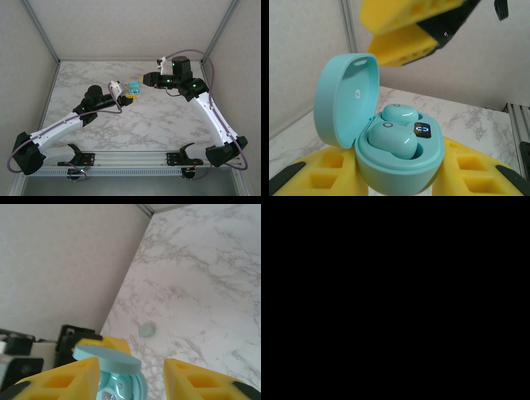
Q: Give me the range from the camera to the spot at x=508, y=125. Reply in plain English.
A: Looks like 53.0 centimetres.
Q: The mint-green charging case at pixel x=350, y=106 — depth? Reply in plain English.
A: Somewhere near 8.0 centimetres.
Q: Would you say the spot at x=354, y=28 is behind the spot at x=503, y=148, depth-wise, from the camera's view? Yes or no?
A: Yes.
Q: How far is the mint-green charging case at pixel x=350, y=106 located from the spot at x=508, y=164? Reply in plain English.
A: approx 48.9 centimetres
Q: How far away does the spot at x=356, y=86 sit from the point where this was shot? Reply in plain English.
A: The depth is 8.4 centimetres.
